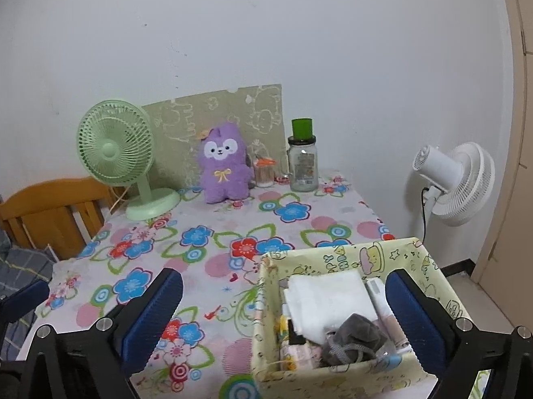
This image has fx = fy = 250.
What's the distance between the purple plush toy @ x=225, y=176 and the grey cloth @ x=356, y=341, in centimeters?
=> The distance is about 52.1 centimeters.
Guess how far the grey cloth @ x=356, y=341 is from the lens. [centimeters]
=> The grey cloth @ x=356, y=341 sits about 18.2 centimeters away.
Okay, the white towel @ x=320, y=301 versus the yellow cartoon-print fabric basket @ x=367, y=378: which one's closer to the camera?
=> The yellow cartoon-print fabric basket is the nearer one.
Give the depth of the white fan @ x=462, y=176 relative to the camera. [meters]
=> About 0.626 meters from the camera.
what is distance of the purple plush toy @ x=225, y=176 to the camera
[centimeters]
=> About 62.2 centimeters from the camera.
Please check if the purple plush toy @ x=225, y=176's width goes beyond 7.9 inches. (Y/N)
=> N
